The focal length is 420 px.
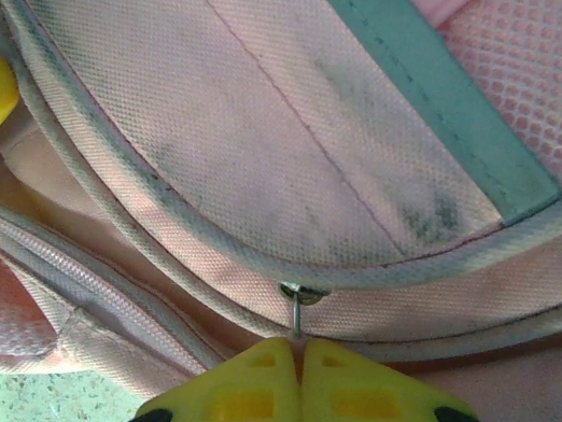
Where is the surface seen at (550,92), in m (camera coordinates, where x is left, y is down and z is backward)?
(-0.046, -0.020, -0.069)

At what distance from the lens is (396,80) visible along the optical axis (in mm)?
74

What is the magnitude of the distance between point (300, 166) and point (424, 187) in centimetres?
2.4

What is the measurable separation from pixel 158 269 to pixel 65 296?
28 mm

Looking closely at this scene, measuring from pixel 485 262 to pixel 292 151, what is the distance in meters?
0.042

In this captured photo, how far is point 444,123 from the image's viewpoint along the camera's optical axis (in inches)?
2.88

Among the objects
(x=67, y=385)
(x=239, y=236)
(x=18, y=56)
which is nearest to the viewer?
(x=239, y=236)

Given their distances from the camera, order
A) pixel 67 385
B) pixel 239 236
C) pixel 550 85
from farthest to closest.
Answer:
pixel 67 385, pixel 239 236, pixel 550 85

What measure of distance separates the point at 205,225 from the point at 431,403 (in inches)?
2.17

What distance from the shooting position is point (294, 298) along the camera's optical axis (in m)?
0.092

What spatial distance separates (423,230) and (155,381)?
3.13 inches

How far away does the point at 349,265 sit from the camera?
83 mm

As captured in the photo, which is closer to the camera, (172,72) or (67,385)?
(172,72)

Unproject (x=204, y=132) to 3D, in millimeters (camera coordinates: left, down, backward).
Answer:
(16, -16, -89)

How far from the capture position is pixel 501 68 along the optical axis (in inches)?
2.77

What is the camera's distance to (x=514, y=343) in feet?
0.276

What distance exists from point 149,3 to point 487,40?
0.066 meters

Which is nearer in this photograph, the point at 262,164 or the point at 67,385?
the point at 262,164

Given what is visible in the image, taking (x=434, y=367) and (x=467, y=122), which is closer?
(x=467, y=122)

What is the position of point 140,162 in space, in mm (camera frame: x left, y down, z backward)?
(31, -11, -95)

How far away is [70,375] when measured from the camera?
18.4cm

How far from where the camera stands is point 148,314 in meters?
0.108

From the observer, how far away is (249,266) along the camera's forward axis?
0.091 metres
